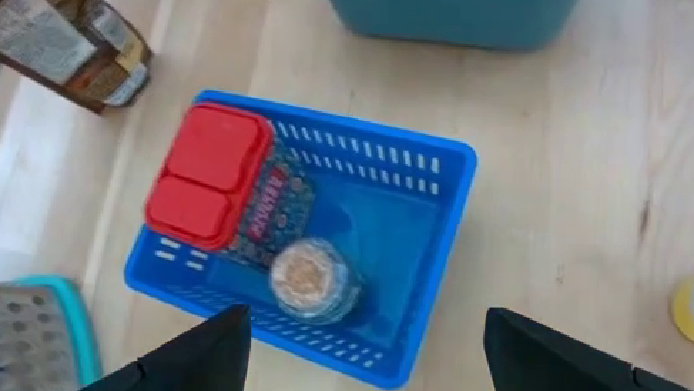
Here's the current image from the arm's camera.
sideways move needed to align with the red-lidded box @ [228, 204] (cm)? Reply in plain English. Looks like 5.1 cm left.
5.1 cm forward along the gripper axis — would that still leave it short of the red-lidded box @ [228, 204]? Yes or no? yes
